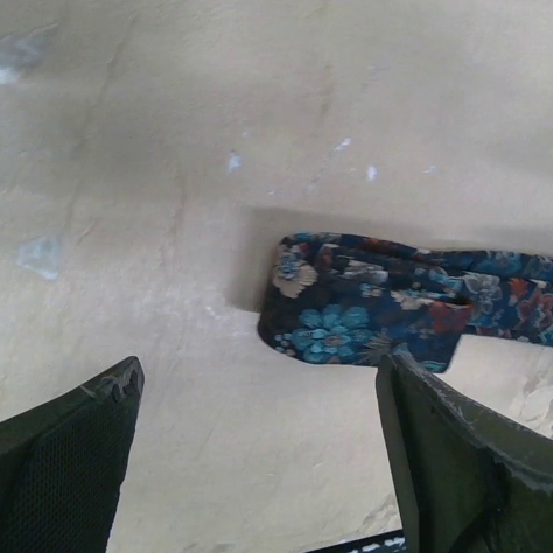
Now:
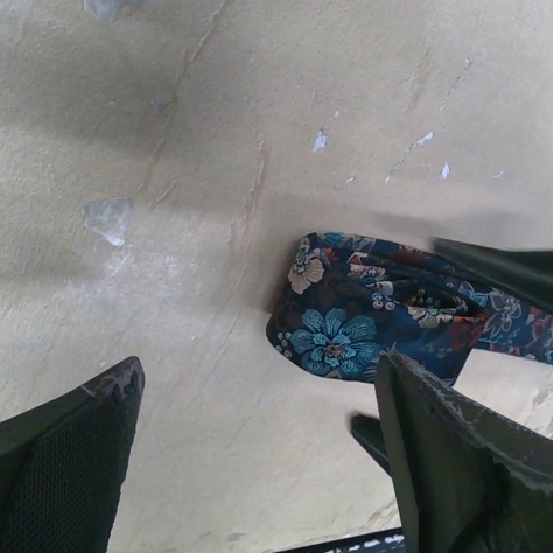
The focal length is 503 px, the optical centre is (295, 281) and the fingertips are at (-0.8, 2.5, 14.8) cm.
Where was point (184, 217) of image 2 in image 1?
[112, 246]
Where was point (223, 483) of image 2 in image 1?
[199, 494]
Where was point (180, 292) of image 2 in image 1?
[119, 315]
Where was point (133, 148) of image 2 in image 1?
[51, 191]
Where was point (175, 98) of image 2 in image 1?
[83, 141]
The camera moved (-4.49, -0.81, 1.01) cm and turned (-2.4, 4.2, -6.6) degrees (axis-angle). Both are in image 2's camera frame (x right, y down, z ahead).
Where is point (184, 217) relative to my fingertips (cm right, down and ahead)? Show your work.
Same point in image 1: (112, 246)
Lens distortion: small
With the camera's turn undone = (112, 246) rotated by (2.4, -4.2, 6.6) degrees = (75, 200)
Parallax in x = 75 - 184 = -109 px
Pixels from centre = 75 - 295 = -220 px
Depth = (focal length · move right - pixels from centre · move ahead) / parallax = (503 · (-4.49) - (-220) · 1.01) / (-109) = (-2258.47 - (-222.2)) / (-109) = -2036.27 / (-109) = 18.7 cm
Right of the camera = (x - centre x) · depth / focal length = (184 - 295) · 18.7 / 503 = -4.1 cm
Down from the camera = (y - centre y) · depth / focal length = (217 - 281) · 18.7 / 503 = -2.4 cm
From the fingertips = (right, down, depth) - fingertips = (-4.1, -2.4, 18.7) - (-0.8, 2.5, 14.8) = (-3.3, -4.9, 3.9) cm
Between the fingers? no
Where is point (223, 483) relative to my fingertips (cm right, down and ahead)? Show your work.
Same point in image 1: (199, 494)
Lens distortion: small
With the camera's turn undone = (199, 494) rotated by (2.4, -4.2, 6.6) degrees = (139, 459)
Parallax in x = 139 - 223 = -84 px
Pixels from centre = 139 - 295 = -156 px
Depth = (focal length · move right - pixels from centre · move ahead) / parallax = (503 · (-4.49) - (-156) · 1.01) / (-84) = (-2258.47 - (-157.56)) / (-84) = -2100.91 / (-84) = 25.0 cm
Right of the camera = (x - centre x) · depth / focal length = (223 - 295) · 25.0 / 503 = -3.6 cm
Down from the camera = (y - centre y) · depth / focal length = (483 - 281) · 25.0 / 503 = 10.0 cm
From the fingertips = (right, down, depth) - fingertips = (-3.6, 10.0, 25.0) - (-0.8, 2.5, 14.8) = (-2.8, 7.5, 10.2) cm
Between the fingers? no
